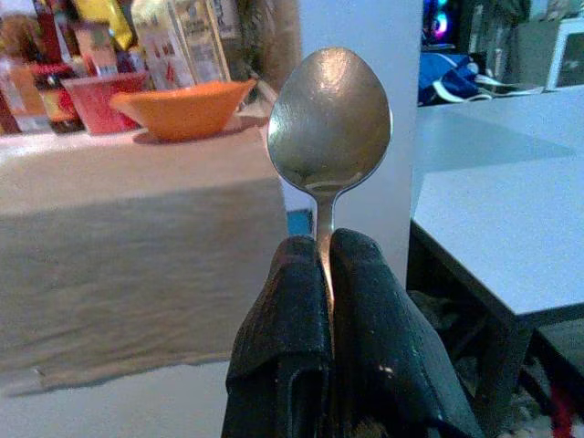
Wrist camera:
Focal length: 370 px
- closer one (point x=216, y=286, the metal spoon at x=330, y=114): The metal spoon at x=330, y=114.
- point x=216, y=286–point x=23, y=160 distance: 13.3in.
- depth reading for point x=284, y=299: 2.7in.
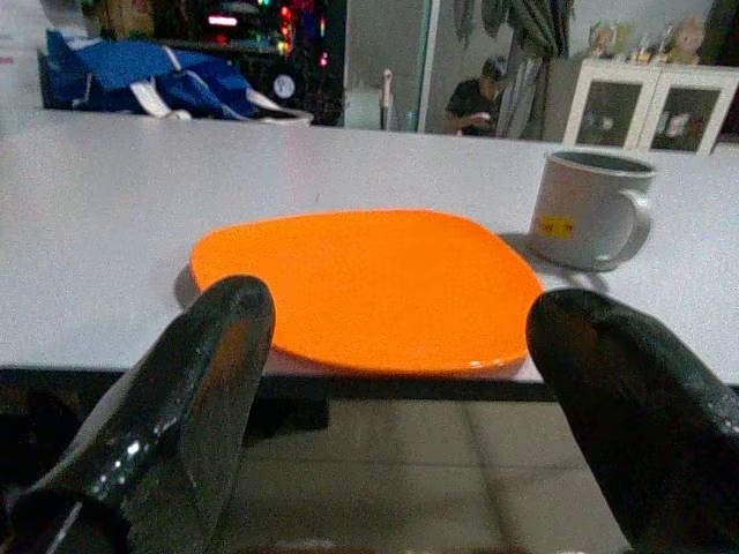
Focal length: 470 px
- closer one (point x=226, y=115, point x=449, y=272): Point x=449, y=272.
- the blue bag at x=140, y=75–point x=672, y=342 distance: 39.6in.
- depth reading for point x=634, y=284: 13.6in.
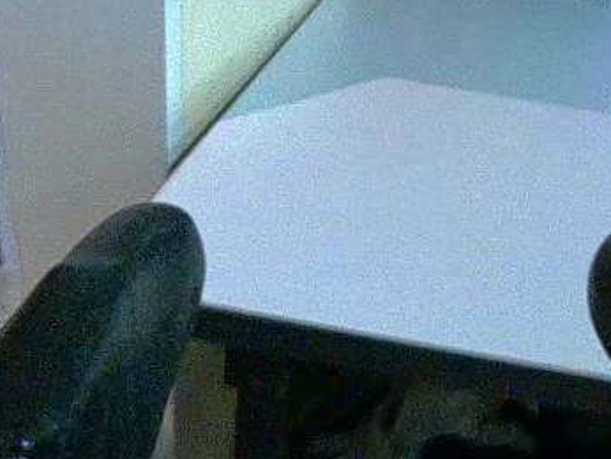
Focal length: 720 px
- closer one (the white desk at x=525, y=188, point x=138, y=421): Point x=138, y=421.
- the white desk at x=525, y=188–point x=6, y=177 distance: 10.3in.
- depth reading for point x=2, y=52: 13.1in.
